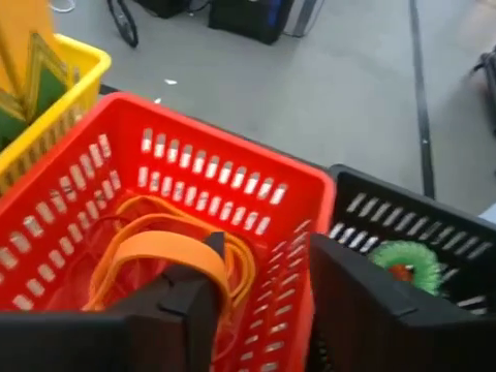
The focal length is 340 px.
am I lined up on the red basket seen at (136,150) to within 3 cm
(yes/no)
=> no
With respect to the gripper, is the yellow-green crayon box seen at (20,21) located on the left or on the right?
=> left
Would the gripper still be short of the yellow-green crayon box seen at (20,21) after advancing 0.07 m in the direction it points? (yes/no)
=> no
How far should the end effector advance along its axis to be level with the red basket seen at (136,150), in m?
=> 0.071 m
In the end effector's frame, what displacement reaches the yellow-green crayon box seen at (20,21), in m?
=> left 0.096 m; up 0.071 m; forward 0.046 m
